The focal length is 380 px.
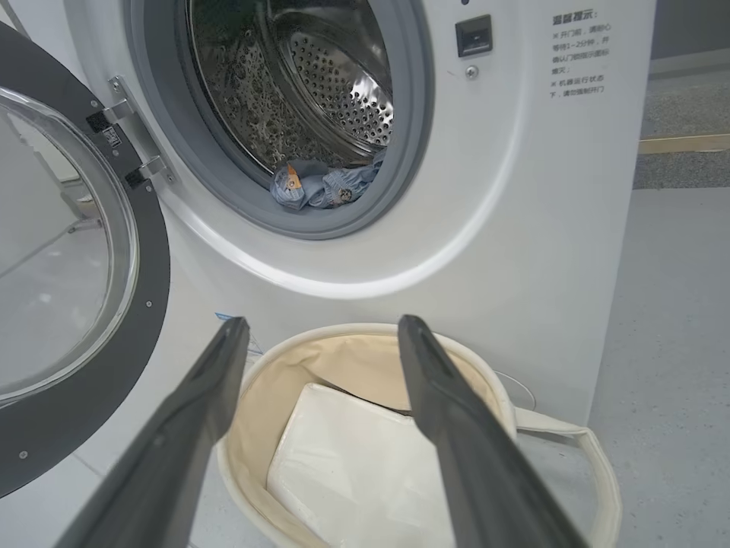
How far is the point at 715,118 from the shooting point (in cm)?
89.3

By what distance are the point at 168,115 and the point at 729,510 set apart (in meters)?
0.825

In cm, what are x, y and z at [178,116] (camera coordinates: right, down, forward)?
(-24.1, -20.3, 47.6)

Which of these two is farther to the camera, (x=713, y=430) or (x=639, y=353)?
(x=639, y=353)

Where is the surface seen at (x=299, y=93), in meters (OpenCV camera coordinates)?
(-0.147, -0.395, 0.847)

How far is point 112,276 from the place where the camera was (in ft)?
1.564

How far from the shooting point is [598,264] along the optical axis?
0.339 m

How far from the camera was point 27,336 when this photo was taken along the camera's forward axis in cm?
39.6

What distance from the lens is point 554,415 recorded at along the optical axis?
19.36 inches

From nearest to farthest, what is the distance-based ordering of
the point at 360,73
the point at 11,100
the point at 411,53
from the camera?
the point at 411,53
the point at 11,100
the point at 360,73

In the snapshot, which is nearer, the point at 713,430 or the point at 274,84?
the point at 713,430

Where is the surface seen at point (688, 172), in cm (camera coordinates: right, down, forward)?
(71.3, -22.3, 90.0)

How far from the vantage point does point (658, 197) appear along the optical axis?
923mm

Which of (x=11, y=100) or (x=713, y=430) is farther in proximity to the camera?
(x=713, y=430)

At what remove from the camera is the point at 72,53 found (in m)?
0.436

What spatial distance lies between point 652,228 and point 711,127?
0.255 metres

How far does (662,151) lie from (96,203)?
1.106 meters

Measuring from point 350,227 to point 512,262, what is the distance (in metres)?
0.181

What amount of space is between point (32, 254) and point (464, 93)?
498 millimetres

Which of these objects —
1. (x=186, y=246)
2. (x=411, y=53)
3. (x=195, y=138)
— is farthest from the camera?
(x=186, y=246)

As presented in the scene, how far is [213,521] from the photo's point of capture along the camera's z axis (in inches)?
21.82

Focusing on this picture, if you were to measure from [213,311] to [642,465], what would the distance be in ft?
2.409

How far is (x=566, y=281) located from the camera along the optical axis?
36.1cm
